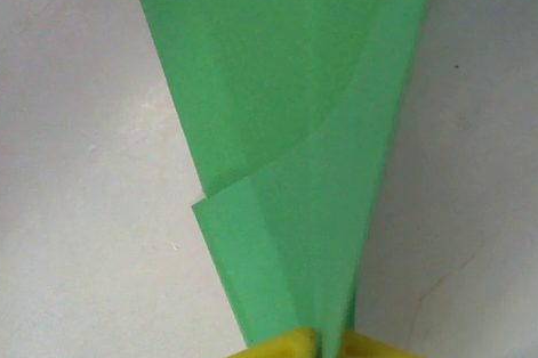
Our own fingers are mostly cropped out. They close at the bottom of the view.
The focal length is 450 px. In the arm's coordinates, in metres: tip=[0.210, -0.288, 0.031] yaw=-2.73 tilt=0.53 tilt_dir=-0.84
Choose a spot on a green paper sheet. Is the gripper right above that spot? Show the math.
Green paper sheet: pixel (284, 14)
Going straight down, the gripper lands at: (332, 328)
Gap right in the picture ~ -0.010 m
Gap up in the picture ~ 0.079 m
Picture right, in the arm's axes = (cos(yaw), sin(yaw)) = (cos(-2.73), sin(-2.73)) = (-0.916, -0.400)
Picture up, in the arm's axes = (-sin(yaw), cos(yaw)) = (0.400, -0.916)
Move = gap right * picture right + gap up * picture up = -0.010 * (-0.916, -0.400) + 0.079 * (0.400, -0.916) = (0.041, -0.068) m
New position = tip + move = (0.210, -0.288) + (0.041, -0.068) = (0.251, -0.356) m
Distance to move = sqrt(0.041**2 + (-0.068)**2) = 0.079 m
Lined up (within 0.02 m)? 0.079 >= 0.02, so no
